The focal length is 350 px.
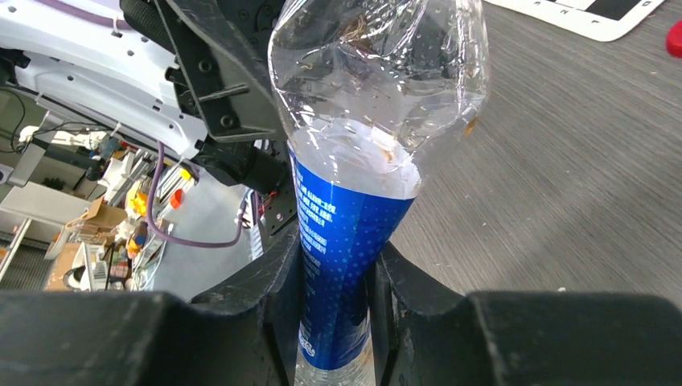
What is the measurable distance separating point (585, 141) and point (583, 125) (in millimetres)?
16

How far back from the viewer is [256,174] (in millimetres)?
527

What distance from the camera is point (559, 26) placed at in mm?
339

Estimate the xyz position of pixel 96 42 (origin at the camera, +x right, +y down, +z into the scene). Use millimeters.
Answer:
(-219, -135, 305)

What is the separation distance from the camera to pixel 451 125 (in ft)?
0.31

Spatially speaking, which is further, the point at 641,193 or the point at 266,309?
the point at 641,193

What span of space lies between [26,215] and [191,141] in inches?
172.09

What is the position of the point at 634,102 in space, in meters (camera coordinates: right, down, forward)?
(0.226, -0.071, 0.268)

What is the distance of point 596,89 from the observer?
0.954ft

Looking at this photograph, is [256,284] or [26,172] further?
[26,172]

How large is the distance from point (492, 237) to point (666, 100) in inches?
6.27

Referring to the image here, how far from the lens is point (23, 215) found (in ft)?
11.60

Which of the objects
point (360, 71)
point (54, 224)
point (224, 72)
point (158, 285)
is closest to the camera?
point (360, 71)

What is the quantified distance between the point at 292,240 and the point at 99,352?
9.0 cm

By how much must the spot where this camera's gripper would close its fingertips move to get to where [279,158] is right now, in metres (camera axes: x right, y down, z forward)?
(-0.104, -0.076, 0.438)

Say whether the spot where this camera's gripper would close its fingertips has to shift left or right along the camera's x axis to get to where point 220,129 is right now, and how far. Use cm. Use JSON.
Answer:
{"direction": "left", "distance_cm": 6.4}

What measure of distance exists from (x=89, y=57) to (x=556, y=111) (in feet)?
1.40

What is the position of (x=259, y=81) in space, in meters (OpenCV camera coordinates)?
(-0.034, -0.046, 0.143)

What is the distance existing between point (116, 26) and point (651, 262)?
0.45 meters

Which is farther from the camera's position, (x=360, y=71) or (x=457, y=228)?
(x=457, y=228)

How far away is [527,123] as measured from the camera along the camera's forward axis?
0.32 metres

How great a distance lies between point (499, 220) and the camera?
30.2 centimetres

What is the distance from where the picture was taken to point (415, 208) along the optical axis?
0.37 m

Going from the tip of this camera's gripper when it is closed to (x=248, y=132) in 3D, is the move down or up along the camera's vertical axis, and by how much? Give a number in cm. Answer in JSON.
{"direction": "up", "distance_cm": 4.8}

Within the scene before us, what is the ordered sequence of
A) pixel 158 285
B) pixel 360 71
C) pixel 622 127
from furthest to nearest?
1. pixel 158 285
2. pixel 622 127
3. pixel 360 71

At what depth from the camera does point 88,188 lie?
423.7cm

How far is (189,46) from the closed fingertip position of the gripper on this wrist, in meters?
0.12
